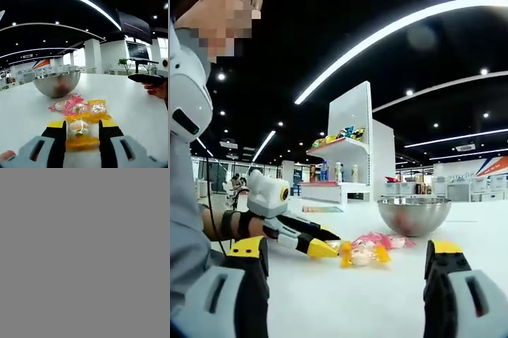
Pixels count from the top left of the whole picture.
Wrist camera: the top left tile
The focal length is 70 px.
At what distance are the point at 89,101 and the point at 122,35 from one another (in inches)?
201.31

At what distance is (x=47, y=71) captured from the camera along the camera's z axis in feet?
7.17

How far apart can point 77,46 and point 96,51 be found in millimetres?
1927

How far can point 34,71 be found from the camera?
5.927 feet

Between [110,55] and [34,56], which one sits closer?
[110,55]

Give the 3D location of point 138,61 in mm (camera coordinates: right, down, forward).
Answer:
(544, -224, 566)

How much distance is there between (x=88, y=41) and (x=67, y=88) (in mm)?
4789

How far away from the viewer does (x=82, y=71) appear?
3.09 meters

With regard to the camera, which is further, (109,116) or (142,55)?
(142,55)

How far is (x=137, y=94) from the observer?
22.7 cm

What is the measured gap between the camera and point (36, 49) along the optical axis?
4.07 metres

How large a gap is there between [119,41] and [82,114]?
17.527 ft

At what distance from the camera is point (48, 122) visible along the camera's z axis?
13.7cm

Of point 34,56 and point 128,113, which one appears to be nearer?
point 128,113

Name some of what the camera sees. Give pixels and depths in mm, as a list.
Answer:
- white table [136,108]: 151 mm
- pink packet [64,105]: 170 mm
- steel bowl [57,84]: 205 mm
- monitor [138,51]: 664 mm

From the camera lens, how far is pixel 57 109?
0.17m

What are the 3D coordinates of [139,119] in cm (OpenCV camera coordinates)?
(12.0, 7.6, 11.1)

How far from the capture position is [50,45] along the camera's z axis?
440.6 centimetres
